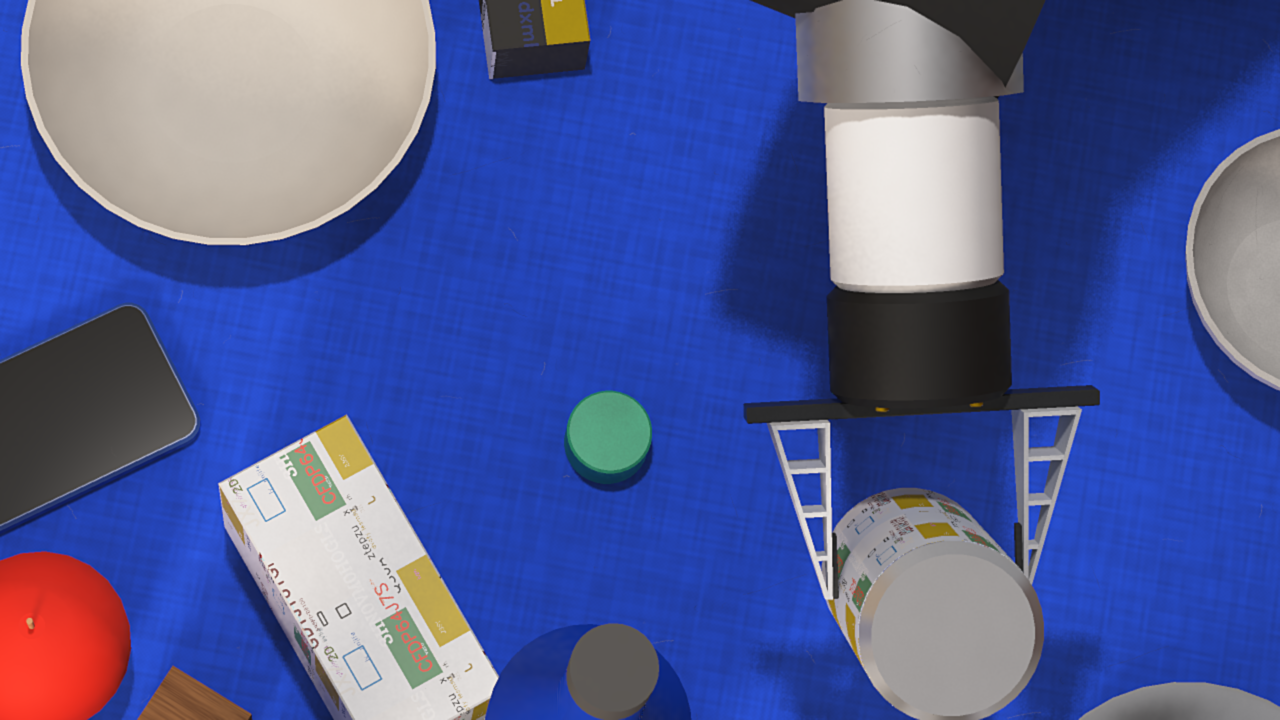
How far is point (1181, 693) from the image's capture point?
141.8 centimetres

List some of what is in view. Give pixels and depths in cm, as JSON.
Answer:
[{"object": "bowl", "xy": [228, 106], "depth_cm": 146.6}]

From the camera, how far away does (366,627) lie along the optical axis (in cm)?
133.1

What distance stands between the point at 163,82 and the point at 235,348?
4.95 inches

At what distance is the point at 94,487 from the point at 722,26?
0.35m

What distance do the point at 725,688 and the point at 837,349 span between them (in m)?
0.27

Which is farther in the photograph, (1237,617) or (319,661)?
(1237,617)

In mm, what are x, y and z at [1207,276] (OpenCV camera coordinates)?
(252, -37, 1472)

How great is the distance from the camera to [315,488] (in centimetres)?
134.5

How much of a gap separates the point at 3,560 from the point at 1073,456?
46.5 cm

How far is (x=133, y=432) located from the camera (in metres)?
1.42

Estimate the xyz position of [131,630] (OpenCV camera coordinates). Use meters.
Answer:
(-0.215, 0.114, 1.402)

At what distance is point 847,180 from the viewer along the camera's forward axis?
1185mm

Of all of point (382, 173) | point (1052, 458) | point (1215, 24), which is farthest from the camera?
point (1215, 24)

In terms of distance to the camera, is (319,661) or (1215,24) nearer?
(319,661)

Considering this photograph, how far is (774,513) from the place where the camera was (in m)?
1.44

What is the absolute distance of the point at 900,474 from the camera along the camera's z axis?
1451mm

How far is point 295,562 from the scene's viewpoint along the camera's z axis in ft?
4.38
